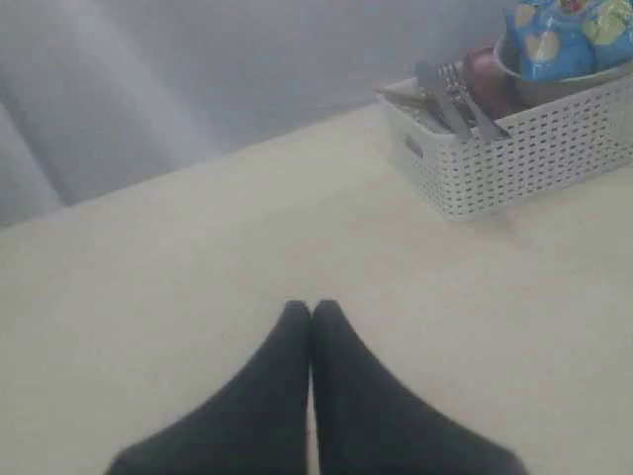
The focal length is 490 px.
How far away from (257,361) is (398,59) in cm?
70.6

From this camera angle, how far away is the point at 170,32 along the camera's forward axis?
63.0 centimetres

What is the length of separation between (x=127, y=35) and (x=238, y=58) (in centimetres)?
14.2

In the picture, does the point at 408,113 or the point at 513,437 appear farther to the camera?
the point at 408,113

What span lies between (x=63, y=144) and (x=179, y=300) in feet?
1.169

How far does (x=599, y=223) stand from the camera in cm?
41.1

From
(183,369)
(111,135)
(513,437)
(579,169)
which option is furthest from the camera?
(111,135)

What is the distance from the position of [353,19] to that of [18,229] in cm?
53.5

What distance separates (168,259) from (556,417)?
1.227 feet

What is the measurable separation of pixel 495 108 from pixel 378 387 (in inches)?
16.61

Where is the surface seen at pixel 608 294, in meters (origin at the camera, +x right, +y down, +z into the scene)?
(0.204, 0.054, 0.343)

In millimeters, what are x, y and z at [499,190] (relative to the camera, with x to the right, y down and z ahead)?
(169, -24, 448)

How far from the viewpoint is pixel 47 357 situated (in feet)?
1.373

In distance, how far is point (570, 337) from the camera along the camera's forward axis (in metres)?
0.320

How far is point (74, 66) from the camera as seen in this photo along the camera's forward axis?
24.53 inches

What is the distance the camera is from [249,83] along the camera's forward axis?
27.10 inches

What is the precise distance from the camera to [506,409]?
288mm

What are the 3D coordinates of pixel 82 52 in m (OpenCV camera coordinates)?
(-0.292, -0.205, 0.617)

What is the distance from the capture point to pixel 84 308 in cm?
46.6

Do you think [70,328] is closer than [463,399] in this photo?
No

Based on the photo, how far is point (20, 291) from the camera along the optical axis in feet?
1.698

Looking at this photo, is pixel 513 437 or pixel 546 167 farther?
pixel 546 167

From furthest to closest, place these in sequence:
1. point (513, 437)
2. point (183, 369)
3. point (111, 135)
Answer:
point (111, 135), point (183, 369), point (513, 437)
